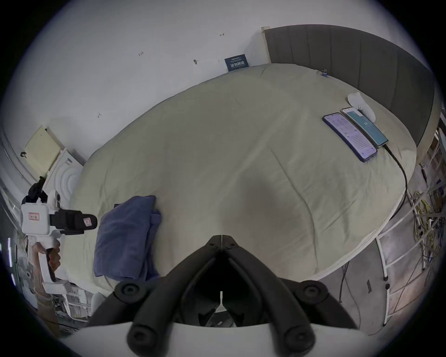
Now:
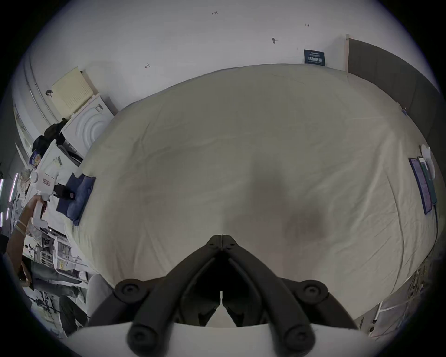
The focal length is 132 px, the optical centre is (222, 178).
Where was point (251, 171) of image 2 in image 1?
[153, 188]
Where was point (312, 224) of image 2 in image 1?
[182, 210]
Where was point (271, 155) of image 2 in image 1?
[164, 174]
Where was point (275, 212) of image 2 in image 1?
[162, 208]
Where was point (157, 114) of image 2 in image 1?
[112, 161]
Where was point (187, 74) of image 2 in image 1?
[133, 114]
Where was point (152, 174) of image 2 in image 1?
[111, 206]
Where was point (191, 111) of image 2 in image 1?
[130, 155]
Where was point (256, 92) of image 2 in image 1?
[170, 124]
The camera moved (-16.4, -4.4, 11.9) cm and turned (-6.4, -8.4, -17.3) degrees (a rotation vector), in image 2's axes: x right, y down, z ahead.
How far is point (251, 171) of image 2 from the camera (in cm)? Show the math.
Match in image 1: (153, 188)
Lens distortion: too large to triangulate
Depth ≈ 19.8 cm
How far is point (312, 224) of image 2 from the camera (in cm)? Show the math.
Match in image 1: (182, 210)
Lens distortion: too large to triangulate
Depth ≈ 13.5 cm
